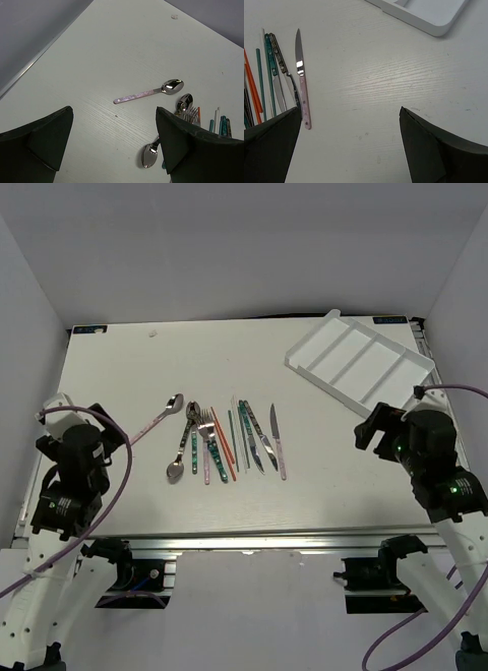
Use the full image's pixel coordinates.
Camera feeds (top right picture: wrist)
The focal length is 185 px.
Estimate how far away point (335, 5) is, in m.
0.410
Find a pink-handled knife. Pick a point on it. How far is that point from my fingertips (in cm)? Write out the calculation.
Where the fingertips would meet: pixel (350, 112), depth ≈ 14.9 cm
Pink-handled knife: pixel (302, 81), depth ≈ 40.8 cm
Forward = object depth − fingertip depth = 40.8 − 14.9 = 25.9 cm
Right of the fingertips ≈ -11.7 cm
Down from the fingertips ≈ -3.9 cm
Distance = √(forward² + right² + down²) = √(25.9² + (-11.7)² + (-3.9)²) = 28.7 cm
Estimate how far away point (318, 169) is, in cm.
37.2
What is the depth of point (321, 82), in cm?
39.5
